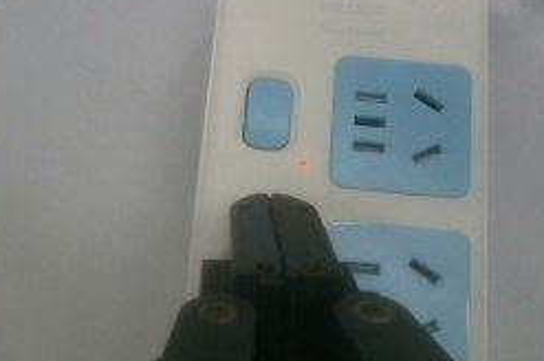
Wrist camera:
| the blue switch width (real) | 11 mm |
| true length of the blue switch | 18 mm |
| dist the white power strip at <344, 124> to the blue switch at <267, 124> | 19 mm |
